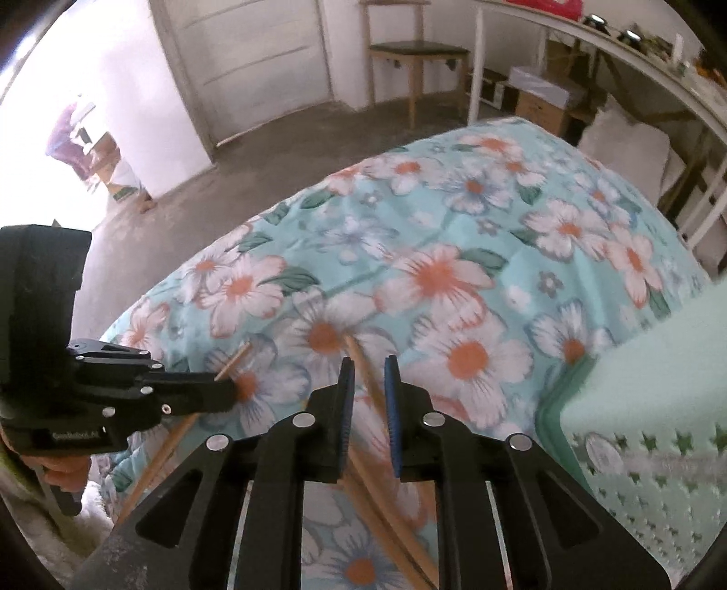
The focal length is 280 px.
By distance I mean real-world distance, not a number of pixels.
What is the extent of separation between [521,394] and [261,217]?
0.221 m

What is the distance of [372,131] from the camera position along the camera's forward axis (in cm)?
114.2

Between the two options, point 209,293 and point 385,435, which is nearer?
point 385,435

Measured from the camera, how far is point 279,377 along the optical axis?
0.431 feet

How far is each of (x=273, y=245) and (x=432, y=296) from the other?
0.113 meters

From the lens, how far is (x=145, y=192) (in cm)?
113.8

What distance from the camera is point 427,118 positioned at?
1.196 m

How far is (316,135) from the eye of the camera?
1164 millimetres

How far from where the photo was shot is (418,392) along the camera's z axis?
0.095 metres

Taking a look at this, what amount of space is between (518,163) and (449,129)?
1.173 m

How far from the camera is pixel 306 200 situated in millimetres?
210

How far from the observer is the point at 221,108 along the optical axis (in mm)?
1100

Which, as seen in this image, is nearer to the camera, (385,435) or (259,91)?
(385,435)

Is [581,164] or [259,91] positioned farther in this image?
[259,91]

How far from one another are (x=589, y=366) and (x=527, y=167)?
183 mm

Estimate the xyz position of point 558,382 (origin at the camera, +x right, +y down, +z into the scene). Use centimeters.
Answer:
(10.0, 4.5, 12.0)

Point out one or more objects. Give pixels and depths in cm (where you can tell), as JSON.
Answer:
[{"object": "mint basket", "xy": [644, 408]}, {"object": "chopstick", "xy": [231, 360], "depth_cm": 13.8}, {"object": "wooden chair", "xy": [413, 59], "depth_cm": 83.0}, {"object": "loose chopsticks", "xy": [368, 385], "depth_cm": 12.9}]

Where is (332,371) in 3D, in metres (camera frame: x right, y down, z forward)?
(-0.019, 0.035, 0.131)
